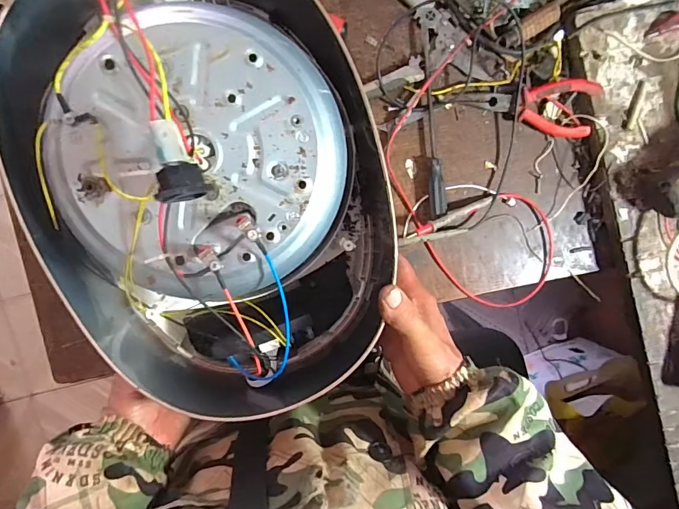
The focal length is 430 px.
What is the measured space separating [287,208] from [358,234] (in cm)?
13.7

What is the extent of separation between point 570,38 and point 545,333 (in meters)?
1.06

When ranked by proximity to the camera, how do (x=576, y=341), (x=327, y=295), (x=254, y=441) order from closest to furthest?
1. (x=254, y=441)
2. (x=327, y=295)
3. (x=576, y=341)

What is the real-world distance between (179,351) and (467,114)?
1.301 ft

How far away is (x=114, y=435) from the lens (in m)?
0.35

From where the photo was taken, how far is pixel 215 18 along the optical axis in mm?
297

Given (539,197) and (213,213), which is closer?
(213,213)

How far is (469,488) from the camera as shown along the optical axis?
33.7 centimetres

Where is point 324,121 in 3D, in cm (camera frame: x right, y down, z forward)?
(-1.1, -9.7, 31.5)

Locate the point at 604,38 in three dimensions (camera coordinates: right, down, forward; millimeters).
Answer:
(283, -231, 461)

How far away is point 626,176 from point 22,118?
55.8 centimetres

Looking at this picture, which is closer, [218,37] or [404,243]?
[218,37]

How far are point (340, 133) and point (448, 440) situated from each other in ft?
0.86

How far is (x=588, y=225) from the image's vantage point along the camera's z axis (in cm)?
50.1

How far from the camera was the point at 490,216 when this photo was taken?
49.8cm

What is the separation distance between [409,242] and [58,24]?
363 millimetres

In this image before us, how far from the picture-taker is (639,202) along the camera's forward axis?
47.0 cm

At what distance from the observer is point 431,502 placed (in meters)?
0.35

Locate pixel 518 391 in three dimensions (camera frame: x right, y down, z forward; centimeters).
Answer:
(14.3, 10.9, 34.4)

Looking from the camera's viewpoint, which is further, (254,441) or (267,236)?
(254,441)

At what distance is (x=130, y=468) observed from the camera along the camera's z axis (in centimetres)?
33.4

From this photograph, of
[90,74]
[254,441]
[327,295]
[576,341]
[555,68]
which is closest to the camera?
[90,74]

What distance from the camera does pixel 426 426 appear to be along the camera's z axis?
0.35 meters
